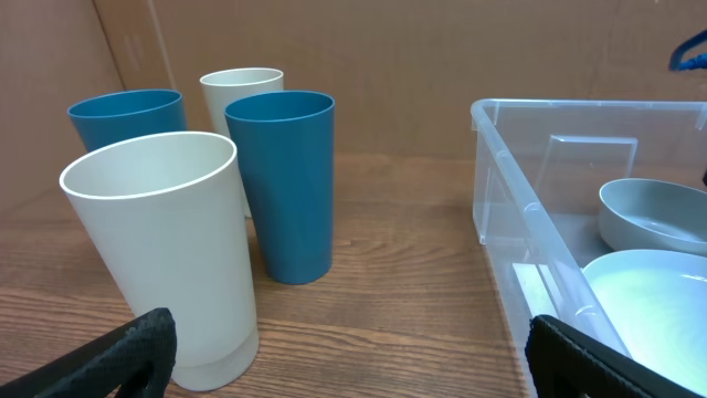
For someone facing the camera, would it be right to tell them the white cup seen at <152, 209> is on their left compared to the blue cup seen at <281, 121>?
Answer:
no
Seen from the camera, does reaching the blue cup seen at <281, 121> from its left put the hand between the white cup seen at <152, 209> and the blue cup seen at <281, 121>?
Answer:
yes
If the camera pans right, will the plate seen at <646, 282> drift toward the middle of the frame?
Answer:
yes
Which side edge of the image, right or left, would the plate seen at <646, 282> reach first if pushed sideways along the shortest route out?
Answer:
right
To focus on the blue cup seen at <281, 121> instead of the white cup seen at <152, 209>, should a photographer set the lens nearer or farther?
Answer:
farther
